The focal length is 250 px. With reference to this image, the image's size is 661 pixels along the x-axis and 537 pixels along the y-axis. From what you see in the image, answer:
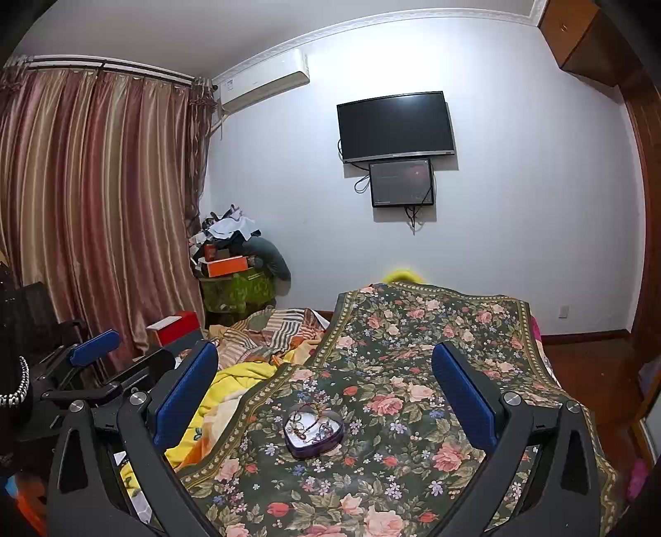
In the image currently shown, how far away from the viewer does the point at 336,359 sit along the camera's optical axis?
2.297ft

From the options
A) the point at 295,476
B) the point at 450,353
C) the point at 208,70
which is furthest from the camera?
the point at 208,70

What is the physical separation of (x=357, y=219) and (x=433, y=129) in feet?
2.600

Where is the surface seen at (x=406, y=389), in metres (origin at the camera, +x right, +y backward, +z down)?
(0.162, -0.438, 0.224)

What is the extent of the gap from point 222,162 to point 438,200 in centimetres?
185.4

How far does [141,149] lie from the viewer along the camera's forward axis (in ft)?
4.680

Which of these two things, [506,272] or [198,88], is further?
[198,88]

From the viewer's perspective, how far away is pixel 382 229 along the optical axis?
1.637 metres

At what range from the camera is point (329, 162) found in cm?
167.4

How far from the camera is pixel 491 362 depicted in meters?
0.602

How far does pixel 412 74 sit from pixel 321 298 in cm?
180.9

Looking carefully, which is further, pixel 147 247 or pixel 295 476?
pixel 147 247

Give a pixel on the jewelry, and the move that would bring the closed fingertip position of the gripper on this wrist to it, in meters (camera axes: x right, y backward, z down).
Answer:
(310, 421), offset (-0.021, -0.248, 0.213)

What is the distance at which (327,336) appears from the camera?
81.3 cm

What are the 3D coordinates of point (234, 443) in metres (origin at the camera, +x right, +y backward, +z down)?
(-0.162, -0.372, 0.313)

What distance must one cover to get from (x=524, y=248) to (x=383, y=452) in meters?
1.572

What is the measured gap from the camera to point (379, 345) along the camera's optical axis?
29.87 inches

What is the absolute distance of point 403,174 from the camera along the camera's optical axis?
1.421 metres
